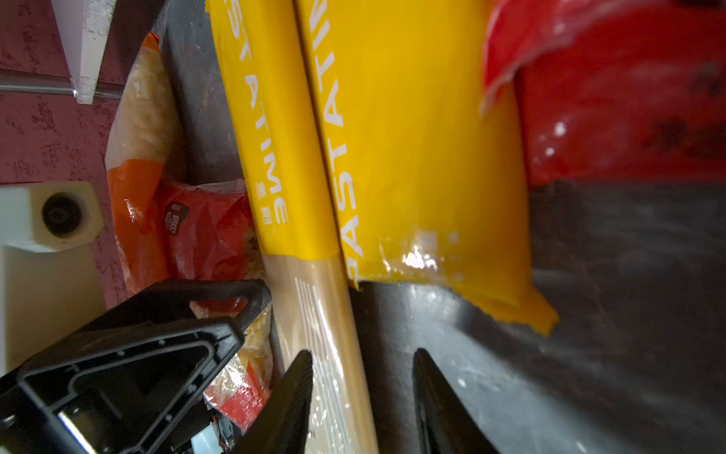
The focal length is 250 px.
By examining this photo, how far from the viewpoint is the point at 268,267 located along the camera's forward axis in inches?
6.18

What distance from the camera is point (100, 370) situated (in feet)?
0.381

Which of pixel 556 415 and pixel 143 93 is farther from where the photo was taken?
pixel 143 93

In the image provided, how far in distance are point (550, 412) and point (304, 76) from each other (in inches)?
5.88

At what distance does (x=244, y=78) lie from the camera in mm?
121

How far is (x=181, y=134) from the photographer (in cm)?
28.1

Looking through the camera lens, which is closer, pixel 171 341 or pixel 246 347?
pixel 171 341

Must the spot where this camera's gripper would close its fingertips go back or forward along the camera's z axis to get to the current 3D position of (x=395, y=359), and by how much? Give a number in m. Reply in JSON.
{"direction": "forward", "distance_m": 0.036}

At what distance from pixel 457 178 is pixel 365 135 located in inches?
1.30

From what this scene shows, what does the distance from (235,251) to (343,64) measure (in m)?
0.142

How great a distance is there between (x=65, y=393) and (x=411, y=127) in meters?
0.170

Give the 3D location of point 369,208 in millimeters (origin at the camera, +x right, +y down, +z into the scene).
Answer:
(4, -4, 89)

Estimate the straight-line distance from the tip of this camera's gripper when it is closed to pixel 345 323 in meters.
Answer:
0.024

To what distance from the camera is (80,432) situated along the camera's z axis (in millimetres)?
109

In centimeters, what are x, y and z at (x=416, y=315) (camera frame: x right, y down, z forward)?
(2.6, 4.0, 11.6)

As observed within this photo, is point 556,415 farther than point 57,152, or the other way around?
point 57,152

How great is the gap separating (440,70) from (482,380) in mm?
105

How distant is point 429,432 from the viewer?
79mm

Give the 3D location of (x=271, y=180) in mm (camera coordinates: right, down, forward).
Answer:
(-42, -18, 123)

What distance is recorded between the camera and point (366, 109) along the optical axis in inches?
3.20

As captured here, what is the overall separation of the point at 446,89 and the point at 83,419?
18.6 cm

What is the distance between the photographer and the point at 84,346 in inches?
4.48

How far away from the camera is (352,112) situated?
86 millimetres

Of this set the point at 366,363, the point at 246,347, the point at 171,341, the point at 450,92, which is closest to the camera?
the point at 450,92

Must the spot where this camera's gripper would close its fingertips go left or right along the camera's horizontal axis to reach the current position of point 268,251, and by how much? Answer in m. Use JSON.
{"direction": "left", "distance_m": 0.051}

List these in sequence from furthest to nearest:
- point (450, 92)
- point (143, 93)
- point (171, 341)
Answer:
point (143, 93), point (171, 341), point (450, 92)

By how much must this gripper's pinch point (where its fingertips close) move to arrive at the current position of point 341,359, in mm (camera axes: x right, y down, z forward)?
(-7, 9, 23)
